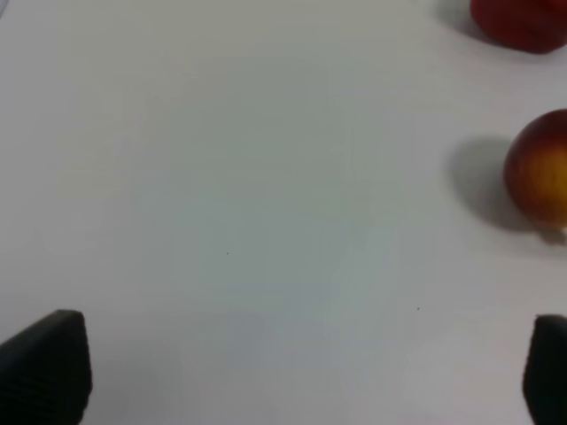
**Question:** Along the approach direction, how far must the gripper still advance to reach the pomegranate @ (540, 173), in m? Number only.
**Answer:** 0.23

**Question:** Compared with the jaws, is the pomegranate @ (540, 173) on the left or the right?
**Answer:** right

